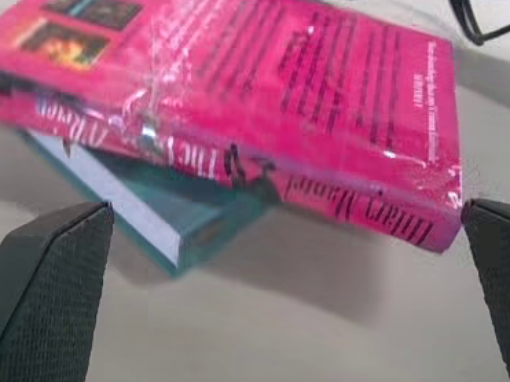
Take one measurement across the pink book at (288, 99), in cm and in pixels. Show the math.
True size ≈ 22.7 cm
Endpoints: (3, 14), (457, 150)
Apparent size = √((457 − 3)² + (150 − 14)²) = 474 px
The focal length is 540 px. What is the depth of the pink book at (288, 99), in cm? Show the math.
Distance from the camera = focal length × true size / apparent size = 540 × 22.7 / 474 = 25.9 cm
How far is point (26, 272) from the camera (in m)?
0.071
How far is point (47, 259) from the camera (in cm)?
7.4
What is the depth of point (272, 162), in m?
0.228
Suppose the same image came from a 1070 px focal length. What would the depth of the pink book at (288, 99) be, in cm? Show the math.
Distance from the camera = focal length × true size / apparent size = 1070 × 22.7 / 474 = 51.2 cm
